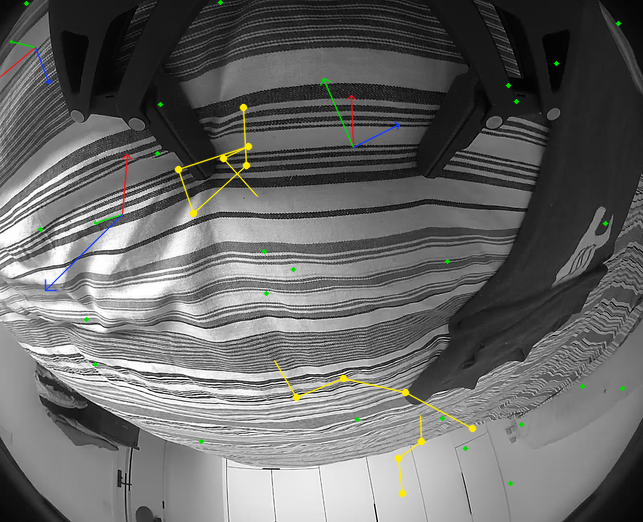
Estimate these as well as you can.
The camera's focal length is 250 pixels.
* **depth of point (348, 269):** 0.12 m.
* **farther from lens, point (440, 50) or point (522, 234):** Point (522, 234).
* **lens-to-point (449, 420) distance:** 0.68 m.
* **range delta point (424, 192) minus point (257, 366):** -0.08 m.
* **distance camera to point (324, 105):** 0.07 m.
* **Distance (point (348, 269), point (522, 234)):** 0.12 m.
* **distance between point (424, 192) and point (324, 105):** 0.05 m.
